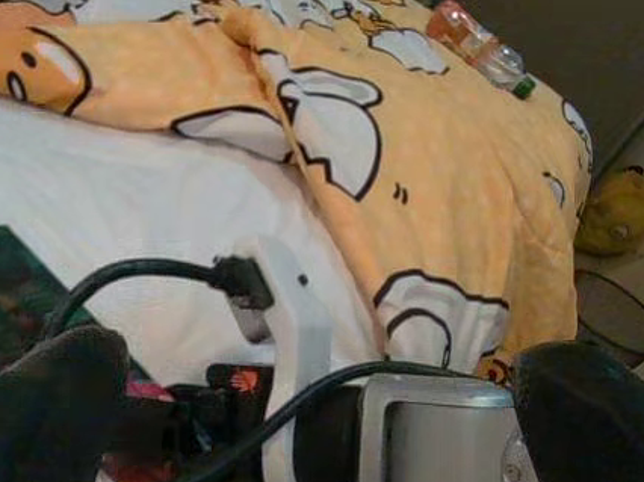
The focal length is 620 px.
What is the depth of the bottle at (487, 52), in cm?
91.5
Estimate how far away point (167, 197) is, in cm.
44.7
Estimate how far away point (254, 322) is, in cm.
26.9
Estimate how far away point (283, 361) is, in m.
0.249
